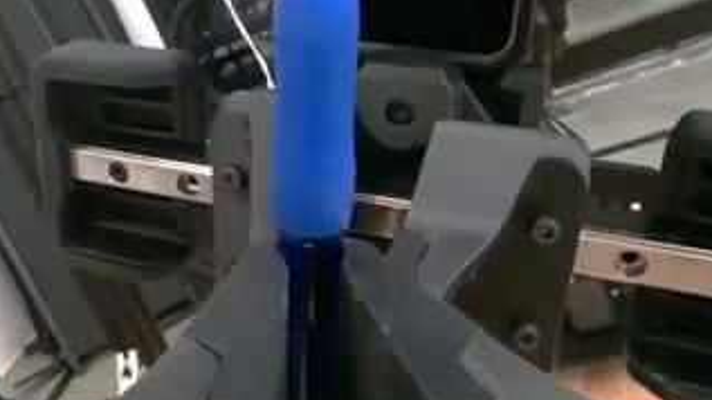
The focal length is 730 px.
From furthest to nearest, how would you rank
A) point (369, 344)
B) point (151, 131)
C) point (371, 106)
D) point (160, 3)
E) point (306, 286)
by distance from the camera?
point (160, 3), point (151, 131), point (371, 106), point (306, 286), point (369, 344)

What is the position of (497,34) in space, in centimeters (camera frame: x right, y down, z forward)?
(2.9, -3.5, 15.5)

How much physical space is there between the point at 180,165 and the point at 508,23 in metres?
0.081

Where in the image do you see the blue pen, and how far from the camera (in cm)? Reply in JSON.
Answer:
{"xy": [311, 126], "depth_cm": 9.2}

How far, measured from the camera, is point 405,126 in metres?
0.152

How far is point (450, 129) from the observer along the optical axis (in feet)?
0.460

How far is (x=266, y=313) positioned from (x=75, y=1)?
3346 millimetres

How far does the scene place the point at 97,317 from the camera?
606 millimetres

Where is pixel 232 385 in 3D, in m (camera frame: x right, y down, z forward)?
(-0.011, 0.016, 0.064)

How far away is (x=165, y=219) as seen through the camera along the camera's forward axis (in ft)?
0.604

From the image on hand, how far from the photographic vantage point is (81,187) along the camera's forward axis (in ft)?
0.595

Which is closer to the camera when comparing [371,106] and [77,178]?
[371,106]

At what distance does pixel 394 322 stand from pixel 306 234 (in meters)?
0.022

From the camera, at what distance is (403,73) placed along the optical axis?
149 millimetres

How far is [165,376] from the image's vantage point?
0.214 ft

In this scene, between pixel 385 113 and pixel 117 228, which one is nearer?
pixel 385 113

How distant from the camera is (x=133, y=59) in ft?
0.547

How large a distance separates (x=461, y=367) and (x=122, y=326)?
584 millimetres
